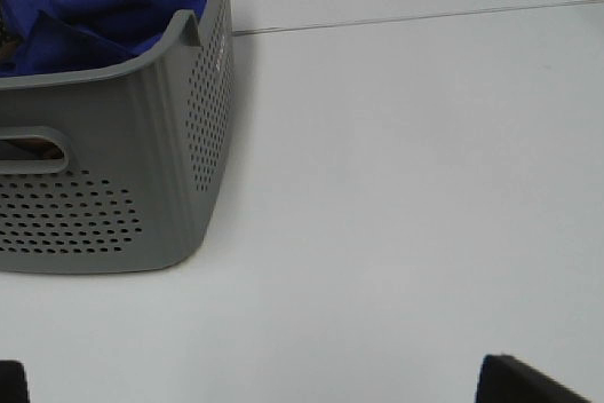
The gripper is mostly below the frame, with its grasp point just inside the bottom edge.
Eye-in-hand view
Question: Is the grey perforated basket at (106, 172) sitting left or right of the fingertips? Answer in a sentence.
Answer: Compared with the jaws, the grey perforated basket at (106, 172) is off to the left.

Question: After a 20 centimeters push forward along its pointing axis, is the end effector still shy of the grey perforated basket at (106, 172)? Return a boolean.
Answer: true

